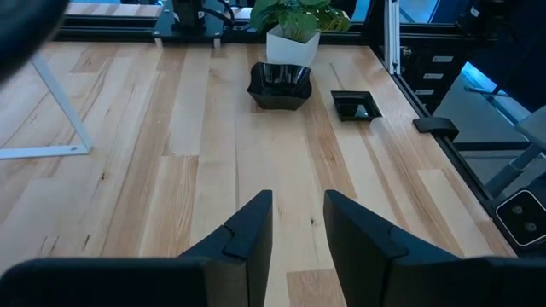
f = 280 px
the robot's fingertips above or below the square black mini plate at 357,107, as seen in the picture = below
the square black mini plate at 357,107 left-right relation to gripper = right
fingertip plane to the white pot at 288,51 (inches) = 14
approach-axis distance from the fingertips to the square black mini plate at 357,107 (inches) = 12
